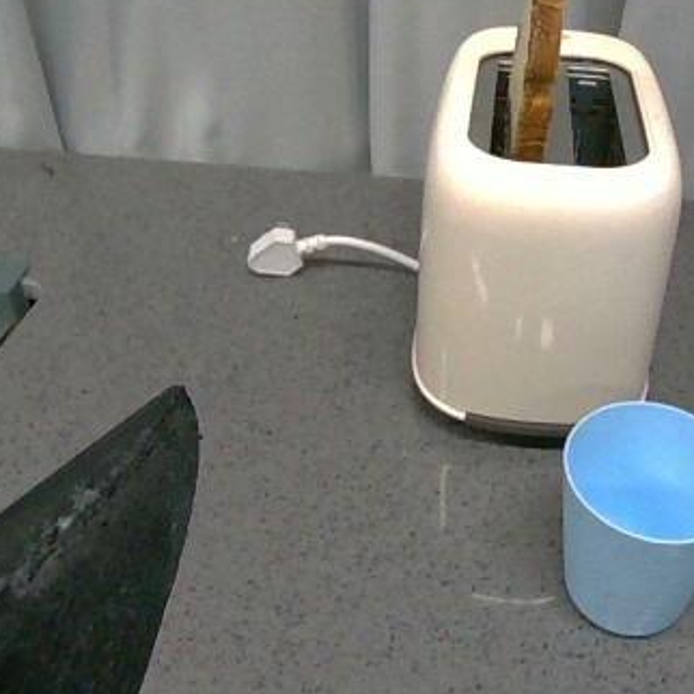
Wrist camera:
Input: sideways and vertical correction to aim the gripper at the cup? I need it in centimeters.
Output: 7.8 centimetres to the right; 22.9 centimetres down
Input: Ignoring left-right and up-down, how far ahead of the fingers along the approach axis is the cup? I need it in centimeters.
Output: 22.0 centimetres
